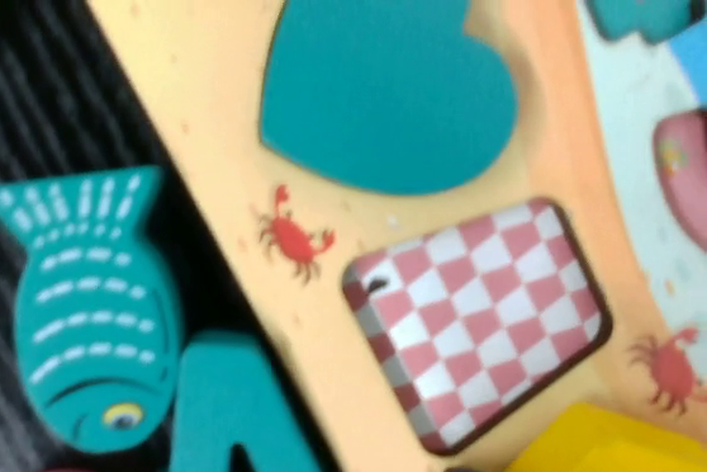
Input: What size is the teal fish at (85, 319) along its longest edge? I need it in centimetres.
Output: 3.9cm
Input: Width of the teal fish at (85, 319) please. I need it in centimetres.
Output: 2.3cm
